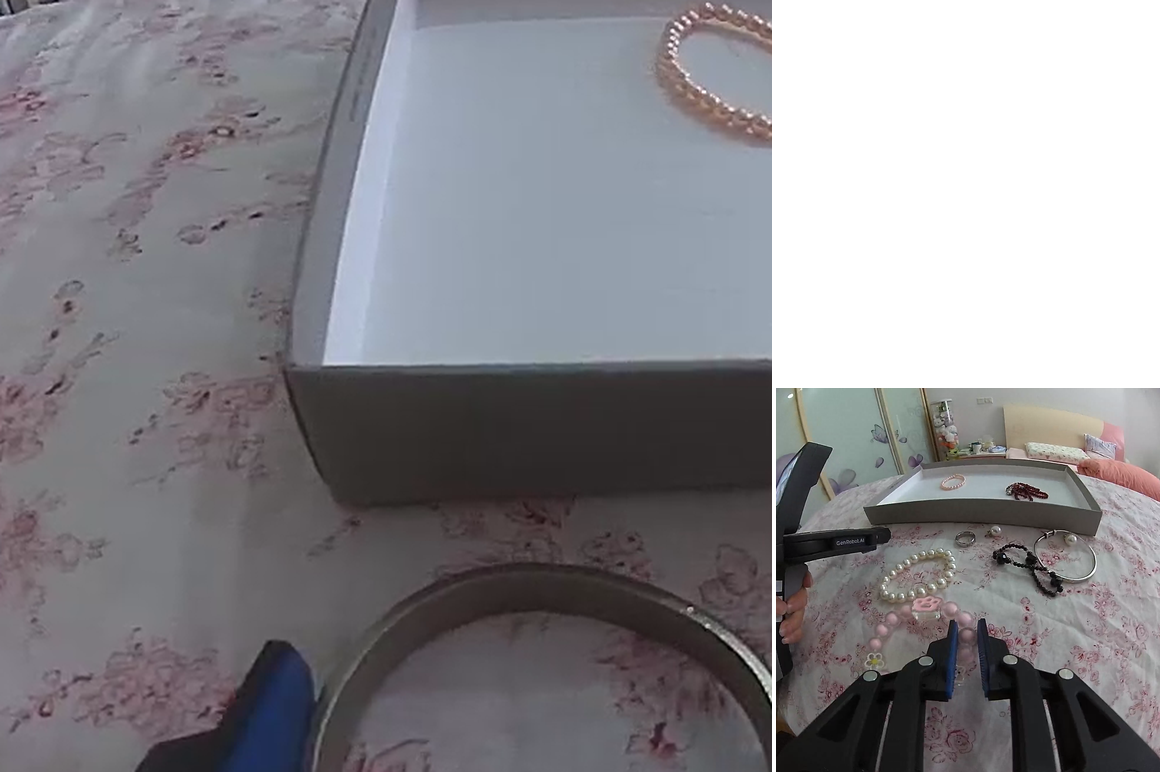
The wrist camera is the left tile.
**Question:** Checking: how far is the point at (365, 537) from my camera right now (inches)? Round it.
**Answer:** 6 in.

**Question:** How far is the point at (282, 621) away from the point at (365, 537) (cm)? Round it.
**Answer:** 2 cm.

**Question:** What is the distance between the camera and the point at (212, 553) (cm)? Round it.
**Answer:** 15 cm.

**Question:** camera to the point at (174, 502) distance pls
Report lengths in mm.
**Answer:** 161 mm.

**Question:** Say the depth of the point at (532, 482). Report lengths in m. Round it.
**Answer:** 0.14 m.

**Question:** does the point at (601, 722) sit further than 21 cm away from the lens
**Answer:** Nope.

